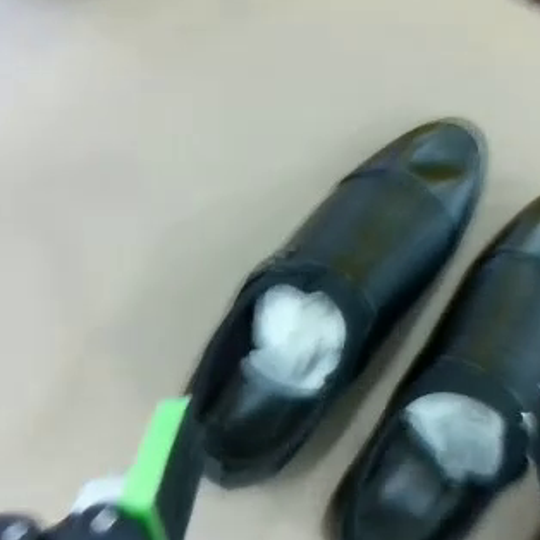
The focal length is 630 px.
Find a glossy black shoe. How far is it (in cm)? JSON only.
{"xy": [375, 243], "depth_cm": 34.2}
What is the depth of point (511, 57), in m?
0.46
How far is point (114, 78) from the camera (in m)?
0.45
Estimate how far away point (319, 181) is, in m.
0.42
